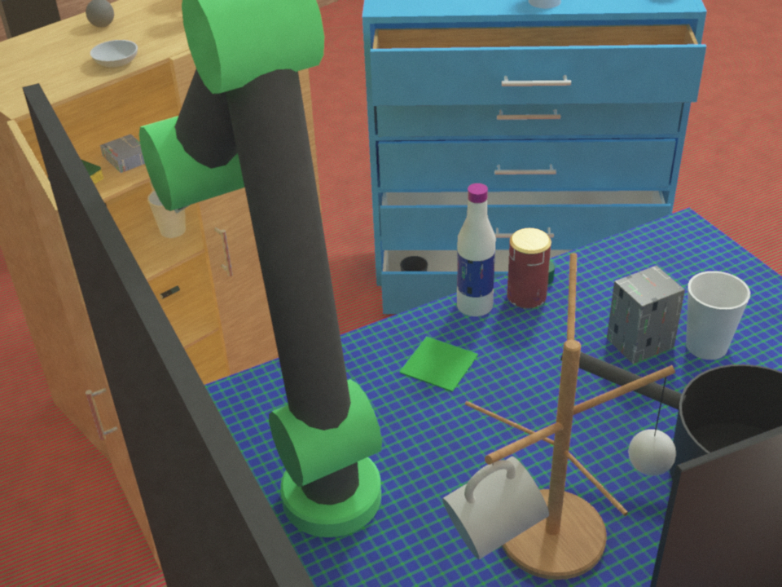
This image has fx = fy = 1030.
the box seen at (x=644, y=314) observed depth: 1.53 meters.
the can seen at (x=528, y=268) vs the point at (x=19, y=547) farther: The point at (x=19, y=547).
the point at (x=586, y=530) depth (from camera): 1.33 meters.
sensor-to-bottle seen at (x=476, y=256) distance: 1.61 meters.
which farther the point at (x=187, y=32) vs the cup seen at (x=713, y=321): The cup seen at (x=713, y=321).
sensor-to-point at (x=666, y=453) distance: 1.25 meters.
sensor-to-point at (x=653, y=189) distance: 2.68 meters.
